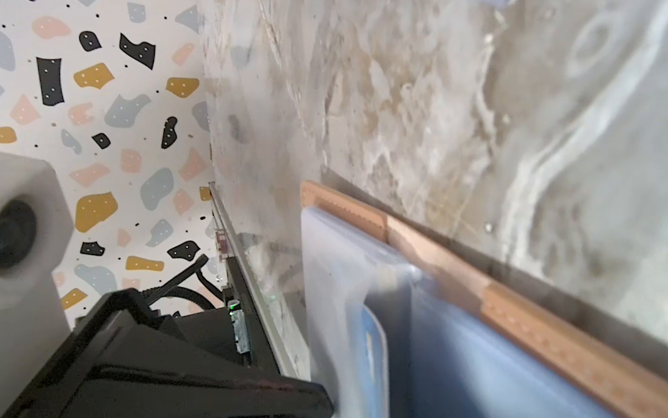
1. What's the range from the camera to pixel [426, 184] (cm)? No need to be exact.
10 centimeters
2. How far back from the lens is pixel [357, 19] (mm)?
122 millimeters
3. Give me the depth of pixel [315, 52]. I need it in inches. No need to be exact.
6 inches
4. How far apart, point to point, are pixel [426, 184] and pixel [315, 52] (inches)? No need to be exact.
3 inches
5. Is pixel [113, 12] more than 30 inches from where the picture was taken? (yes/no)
no
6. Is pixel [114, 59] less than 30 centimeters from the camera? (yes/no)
no
